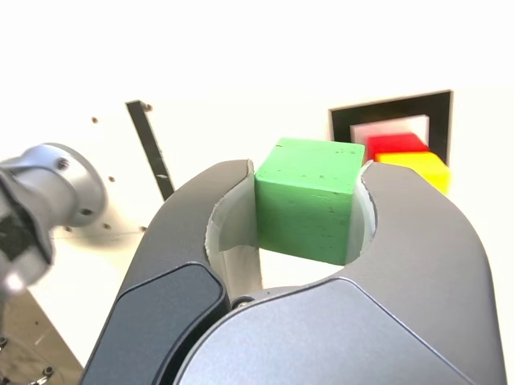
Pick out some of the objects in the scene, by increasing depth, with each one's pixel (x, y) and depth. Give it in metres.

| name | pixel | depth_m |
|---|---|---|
| yellow block | [429, 165] | 0.218 |
| red block | [401, 143] | 0.260 |

